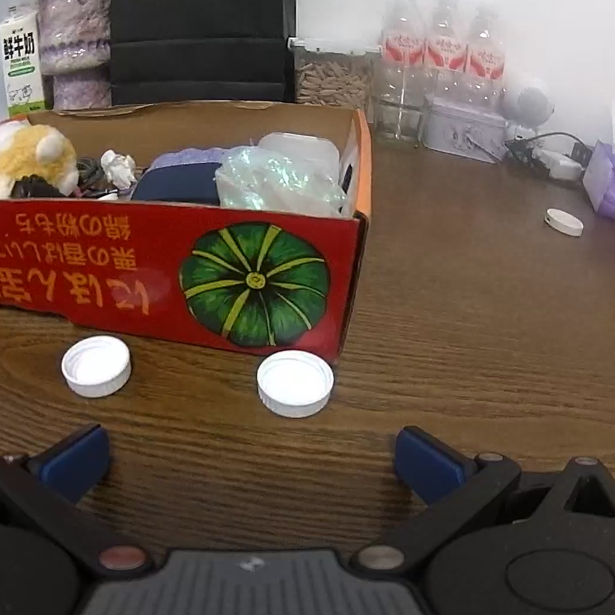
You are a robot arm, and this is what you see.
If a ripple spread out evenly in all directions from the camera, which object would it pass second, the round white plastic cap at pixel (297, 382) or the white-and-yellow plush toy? The white-and-yellow plush toy.
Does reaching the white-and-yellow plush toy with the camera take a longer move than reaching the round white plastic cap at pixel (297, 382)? Yes.
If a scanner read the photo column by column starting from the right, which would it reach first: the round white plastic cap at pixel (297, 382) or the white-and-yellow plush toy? The round white plastic cap.
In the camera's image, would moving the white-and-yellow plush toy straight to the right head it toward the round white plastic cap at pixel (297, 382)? Yes.
